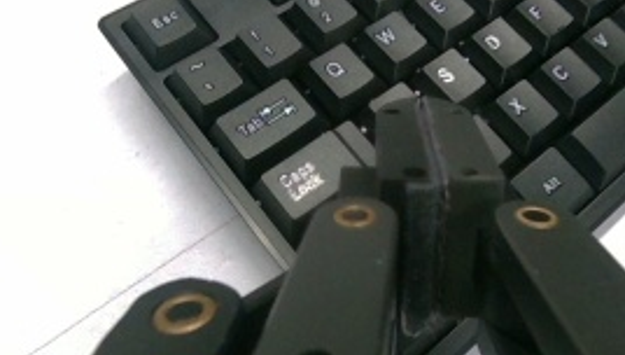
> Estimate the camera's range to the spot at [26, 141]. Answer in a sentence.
Relative to the camera, the spot at [26, 141] sits at a depth of 15.1 cm.
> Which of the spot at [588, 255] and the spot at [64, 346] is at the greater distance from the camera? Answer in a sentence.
Looking at the spot at [588, 255] and the spot at [64, 346], the one further back is the spot at [64, 346].
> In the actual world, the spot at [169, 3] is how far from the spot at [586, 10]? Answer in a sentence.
Taking depth into account, the spot at [169, 3] and the spot at [586, 10] are 12.0 cm apart.
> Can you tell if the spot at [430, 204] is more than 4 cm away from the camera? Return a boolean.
true
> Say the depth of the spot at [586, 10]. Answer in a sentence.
From the look of it, the spot at [586, 10] is 14.3 cm from the camera.
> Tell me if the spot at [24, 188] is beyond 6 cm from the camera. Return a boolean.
true
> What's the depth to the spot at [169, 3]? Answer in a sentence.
The spot at [169, 3] appears at a camera distance of 14.4 cm.
